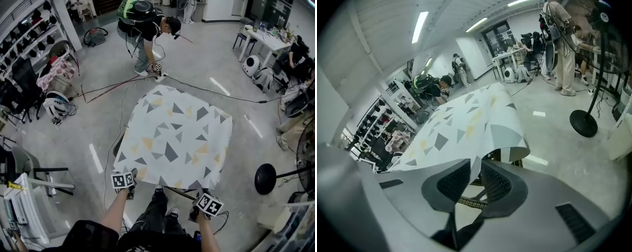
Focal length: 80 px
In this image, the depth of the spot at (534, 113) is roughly 101.8 centimetres.
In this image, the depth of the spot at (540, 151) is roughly 69.9 centimetres.
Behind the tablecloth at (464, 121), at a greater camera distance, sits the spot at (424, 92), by 97.2 centimetres.
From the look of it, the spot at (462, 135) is 29.8 centimetres from the camera.
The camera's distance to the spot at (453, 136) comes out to 31.6 centimetres.
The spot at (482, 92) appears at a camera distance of 46.8 centimetres.
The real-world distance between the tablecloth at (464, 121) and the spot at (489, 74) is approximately 438.9 centimetres.
